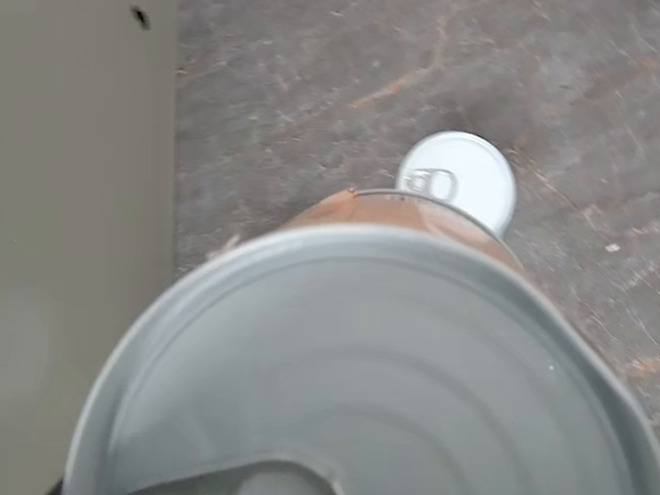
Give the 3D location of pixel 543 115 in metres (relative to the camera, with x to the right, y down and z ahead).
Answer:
(0.167, -0.097, 0.428)

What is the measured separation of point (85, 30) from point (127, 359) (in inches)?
13.86

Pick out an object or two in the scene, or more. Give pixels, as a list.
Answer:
- orange-brown can (365, 450)

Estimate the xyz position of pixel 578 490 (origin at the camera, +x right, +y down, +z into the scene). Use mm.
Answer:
(28, 25, 68)

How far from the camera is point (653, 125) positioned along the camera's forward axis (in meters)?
0.411

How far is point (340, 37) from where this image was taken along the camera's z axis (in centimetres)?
47.4

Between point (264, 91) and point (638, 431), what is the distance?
1.465ft

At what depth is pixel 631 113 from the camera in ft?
1.363

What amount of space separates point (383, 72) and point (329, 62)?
0.048 m

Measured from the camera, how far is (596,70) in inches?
16.75

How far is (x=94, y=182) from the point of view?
0.368 m

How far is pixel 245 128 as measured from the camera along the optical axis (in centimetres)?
47.6

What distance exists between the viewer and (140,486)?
0.241 ft

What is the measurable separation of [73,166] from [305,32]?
23.0 cm

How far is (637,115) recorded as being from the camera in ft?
1.359
